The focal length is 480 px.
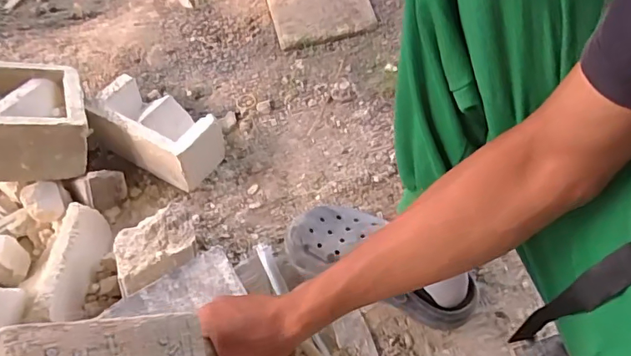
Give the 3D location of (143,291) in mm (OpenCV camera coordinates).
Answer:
(-221, 146, 618)

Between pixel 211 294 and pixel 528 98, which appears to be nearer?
pixel 528 98

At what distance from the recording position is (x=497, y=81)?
15.56 inches

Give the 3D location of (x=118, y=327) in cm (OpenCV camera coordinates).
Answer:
(-13.9, 10.5, 33.6)

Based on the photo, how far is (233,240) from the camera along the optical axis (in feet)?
2.423

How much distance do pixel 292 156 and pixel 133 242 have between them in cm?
30.3

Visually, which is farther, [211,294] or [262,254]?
[262,254]

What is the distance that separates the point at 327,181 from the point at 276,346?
0.413 m

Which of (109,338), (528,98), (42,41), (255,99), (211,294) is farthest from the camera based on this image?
(42,41)

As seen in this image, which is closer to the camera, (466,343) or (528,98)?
(528,98)

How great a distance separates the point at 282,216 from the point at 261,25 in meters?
0.455

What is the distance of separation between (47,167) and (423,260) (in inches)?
23.40

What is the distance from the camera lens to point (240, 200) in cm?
78.8

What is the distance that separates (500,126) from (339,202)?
38.5cm

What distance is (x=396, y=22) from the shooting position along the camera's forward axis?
960 millimetres

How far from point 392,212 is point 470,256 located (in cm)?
36.7

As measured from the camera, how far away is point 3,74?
0.760 metres

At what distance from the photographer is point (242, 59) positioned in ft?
3.157

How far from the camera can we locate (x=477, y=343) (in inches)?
25.61

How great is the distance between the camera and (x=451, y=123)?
0.445 m

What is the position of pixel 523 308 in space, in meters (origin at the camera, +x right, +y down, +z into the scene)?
(0.291, 0.183, 0.670)

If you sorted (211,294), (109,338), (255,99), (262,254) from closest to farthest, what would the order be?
(109,338) → (211,294) → (262,254) → (255,99)

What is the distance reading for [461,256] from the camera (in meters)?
0.380
